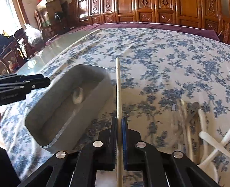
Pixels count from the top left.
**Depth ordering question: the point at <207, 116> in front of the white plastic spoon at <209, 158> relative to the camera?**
no

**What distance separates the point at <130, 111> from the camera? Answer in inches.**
9.2 inches

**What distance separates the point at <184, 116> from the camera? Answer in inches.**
7.7 inches

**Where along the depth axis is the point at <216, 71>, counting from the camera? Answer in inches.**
10.0 inches

